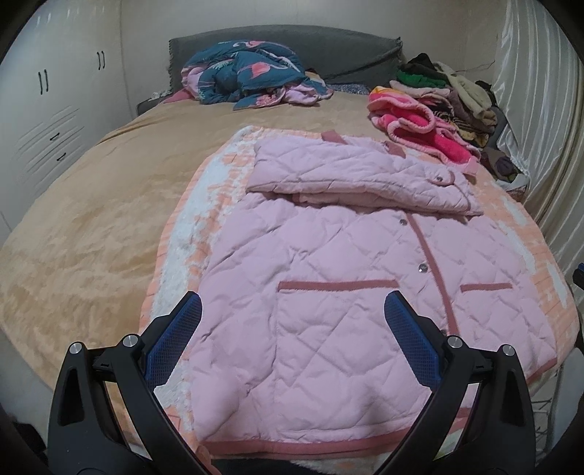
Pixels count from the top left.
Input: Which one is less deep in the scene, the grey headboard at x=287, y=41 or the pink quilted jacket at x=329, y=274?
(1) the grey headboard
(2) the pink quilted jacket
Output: (2)
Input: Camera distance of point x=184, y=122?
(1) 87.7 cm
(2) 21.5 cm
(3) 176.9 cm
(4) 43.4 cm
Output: (1)
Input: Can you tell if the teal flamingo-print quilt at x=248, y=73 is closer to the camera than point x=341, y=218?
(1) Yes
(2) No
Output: (2)
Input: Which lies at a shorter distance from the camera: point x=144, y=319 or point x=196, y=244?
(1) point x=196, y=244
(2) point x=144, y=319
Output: (2)
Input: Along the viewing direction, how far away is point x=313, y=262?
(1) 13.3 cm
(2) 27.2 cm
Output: (2)
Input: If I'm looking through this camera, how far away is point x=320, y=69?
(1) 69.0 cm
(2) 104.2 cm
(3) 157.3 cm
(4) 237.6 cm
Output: (3)
